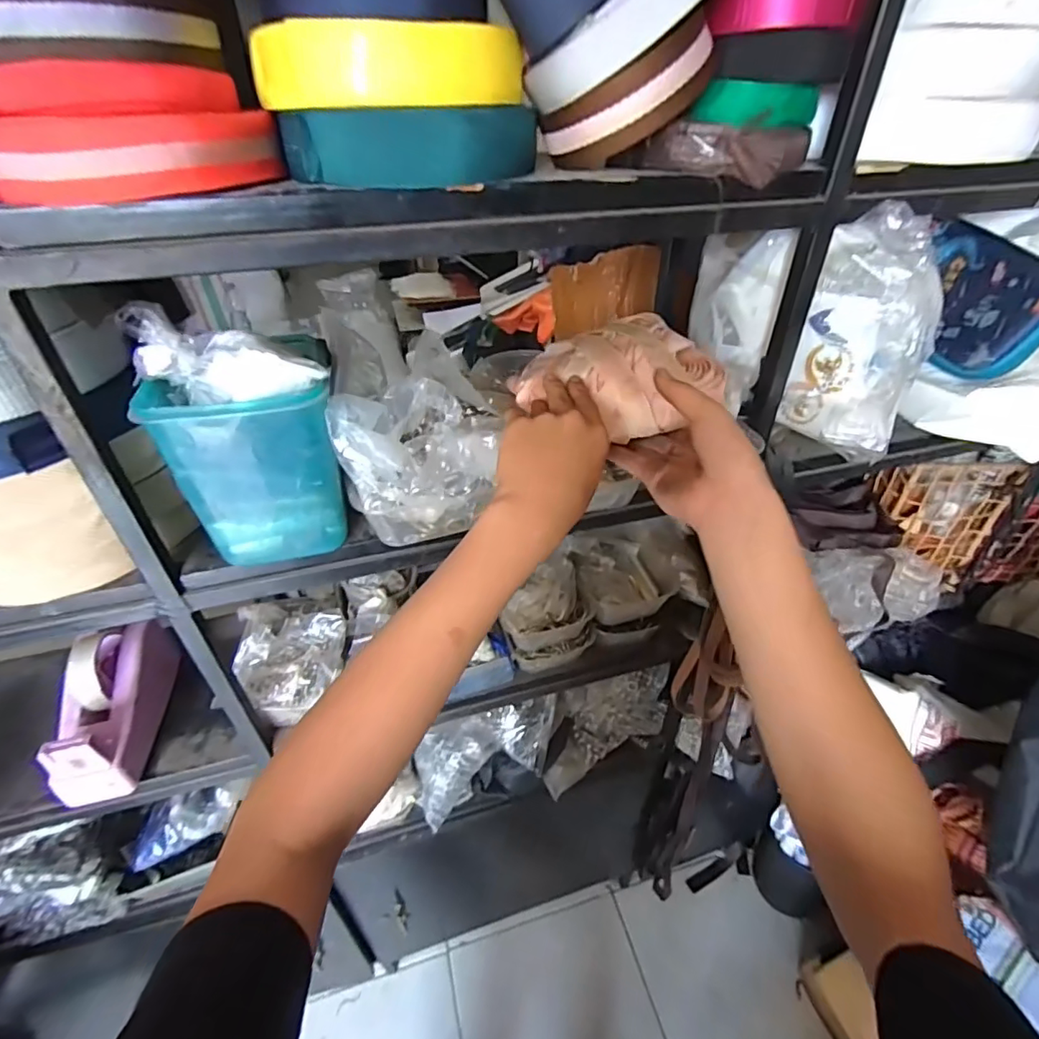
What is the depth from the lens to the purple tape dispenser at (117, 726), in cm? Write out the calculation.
Edges: (139, 622), (80, 807)
Actual span across the view: about 22.0 cm
Span in the image = sqrt((139 - 80)^2 + (807 - 622)^2) = 194 px
Focal length: about 540 px
Depth = focal length * actual span / span in the image = 540 * 22.0 / 194 = 61.2 cm
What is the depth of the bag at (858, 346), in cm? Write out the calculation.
Edges: (908, 205), (831, 450)
Actual span across the view: about 22.4 cm
Span in the image = sqrt((908 - 831)^2 + (450 - 205)^2) = 257 px
Depth = focal length * actual span / span in the image = 540 * 22.4 / 257 = 47.1 cm
